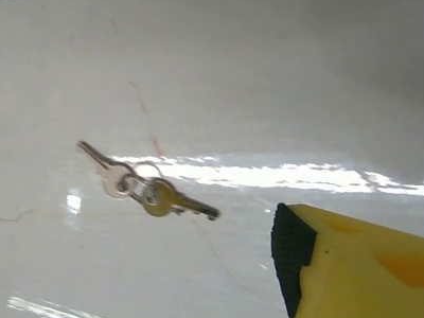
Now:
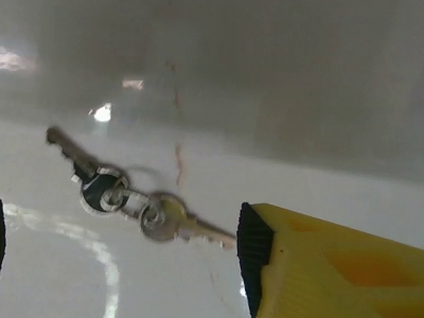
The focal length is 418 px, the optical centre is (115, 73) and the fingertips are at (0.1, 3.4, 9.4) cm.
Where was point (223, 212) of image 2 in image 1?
[199, 187]
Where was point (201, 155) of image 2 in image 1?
[170, 142]
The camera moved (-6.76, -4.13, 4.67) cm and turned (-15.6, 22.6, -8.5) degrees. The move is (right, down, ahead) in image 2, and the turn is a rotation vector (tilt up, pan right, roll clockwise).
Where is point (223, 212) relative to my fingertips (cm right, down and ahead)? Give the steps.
Match in image 1: (199, 187)
Lens distortion: small
Corrected for the turn = (199, 187) rotated by (15.6, -22.6, 8.5) degrees = (23, 68)
Shift in x = 23 - 223 = -200 px
Pixels from centre = 23 - 115 = -92 px
Depth = (focal length * move right - pixels from centre * move ahead) / shift = (418 * (-6.76) - (-92) * 4.67) / (-200) = (-2825.68 - (-429.64)) / (-200) = -2396.04 / (-200) = 12.0 cm
Right of the camera = (x - centre x) * depth / focal length = (223 - 115) * 12.0 / 418 = 3.1 cm
Down from the camera = (y - centre y) * depth / focal length = (212 - 73) * 12.0 / 418 = 4.0 cm
Offset = (right, down, depth) - fingertips = (3.1, 4.0, 12.0) - (0.1, 3.4, 9.4) = (3.0, 0.6, 2.6) cm
Would closing now pinch that exact spot? no
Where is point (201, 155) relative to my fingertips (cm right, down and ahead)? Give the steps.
Match in image 1: (170, 142)
Lens distortion: small
Corrected for the turn = (170, 142) rotated by (15.6, -22.6, 8.5) degrees = (-1, 21)
Shift in x = -1 - 201 = -202 px
Pixels from centre = -1 - 115 = -116 px
Depth = (focal length * move right - pixels from centre * move ahead) / shift = (418 * (-6.76) - (-116) * 4.67) / (-202) = (-2825.68 - (-541.72)) / (-202) = -2283.96 / (-202) = 11.3 cm
Right of the camera = (x - centre x) * depth / focal length = (201 - 115) * 11.3 / 418 = 2.3 cm
Down from the camera = (y - centre y) * depth / focal length = (155 - 73) * 11.3 / 418 = 2.2 cm
Offset = (right, down, depth) - fingertips = (2.3, 2.2, 11.3) - (0.1, 3.4, 9.4) = (2.2, -1.2, 1.9) cm
Would closing now pinch that exact spot? no
